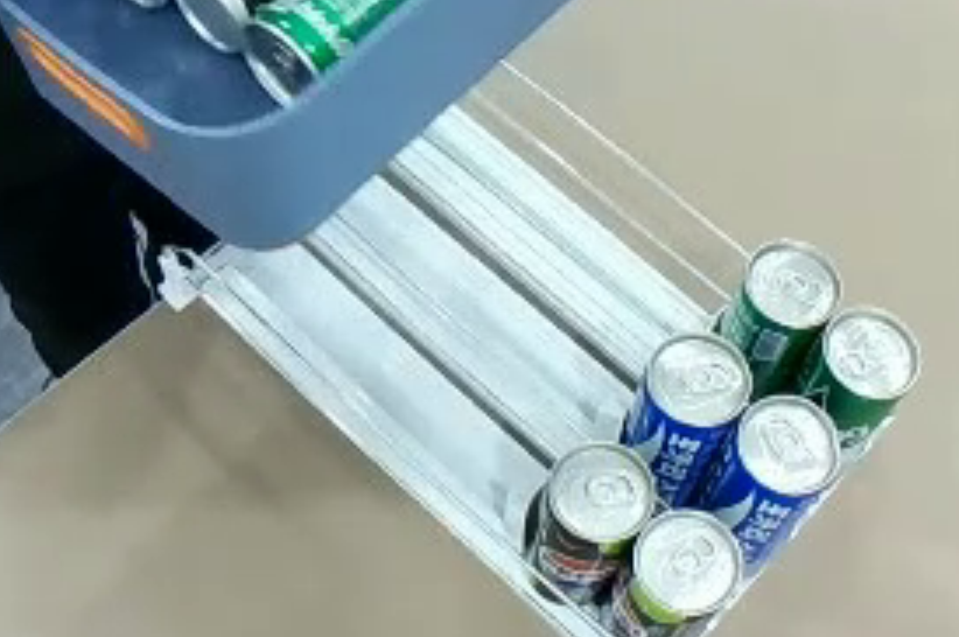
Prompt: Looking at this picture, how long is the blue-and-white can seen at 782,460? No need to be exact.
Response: About 71 mm

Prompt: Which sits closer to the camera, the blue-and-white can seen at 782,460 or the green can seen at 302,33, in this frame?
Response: The green can

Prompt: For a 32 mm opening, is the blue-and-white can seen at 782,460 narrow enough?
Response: Nope

